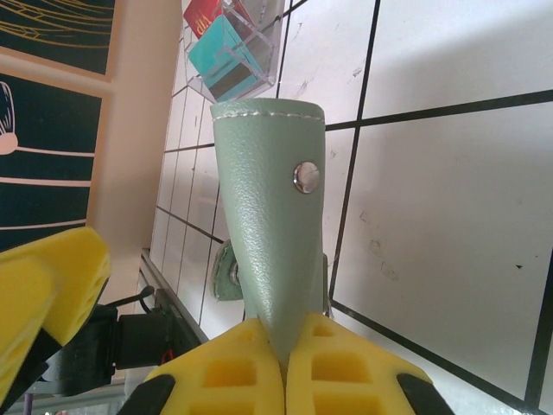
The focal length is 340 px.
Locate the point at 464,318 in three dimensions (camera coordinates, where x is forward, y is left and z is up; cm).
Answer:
(12.6, -7.0, -4.0)

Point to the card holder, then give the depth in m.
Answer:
(229, 59), 0.273 m

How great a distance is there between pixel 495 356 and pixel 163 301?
43.5cm

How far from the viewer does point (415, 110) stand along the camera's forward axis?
0.155m

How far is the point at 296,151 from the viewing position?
6.9cm

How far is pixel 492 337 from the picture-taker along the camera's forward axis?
0.382 ft

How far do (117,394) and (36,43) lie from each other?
2.036 ft

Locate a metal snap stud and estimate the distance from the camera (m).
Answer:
(304,175), 0.069 m

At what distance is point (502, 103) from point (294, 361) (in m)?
0.118

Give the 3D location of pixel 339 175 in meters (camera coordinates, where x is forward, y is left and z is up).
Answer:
(0.196, -0.036, 0.020)

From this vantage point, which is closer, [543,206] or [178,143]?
[543,206]

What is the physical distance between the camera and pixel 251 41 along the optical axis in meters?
0.270

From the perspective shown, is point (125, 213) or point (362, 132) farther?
point (125, 213)

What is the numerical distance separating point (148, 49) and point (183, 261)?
44.5cm

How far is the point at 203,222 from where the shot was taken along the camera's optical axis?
39.0 centimetres

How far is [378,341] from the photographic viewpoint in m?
0.159

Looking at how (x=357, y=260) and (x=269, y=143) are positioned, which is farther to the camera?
(x=357, y=260)

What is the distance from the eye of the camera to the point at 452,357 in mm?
128

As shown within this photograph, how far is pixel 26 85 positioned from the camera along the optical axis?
0.573 meters
